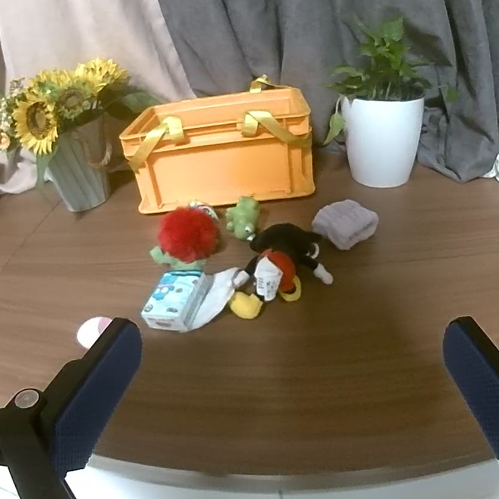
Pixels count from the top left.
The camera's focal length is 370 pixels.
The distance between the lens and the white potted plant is 21 in.
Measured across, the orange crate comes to 11 in.
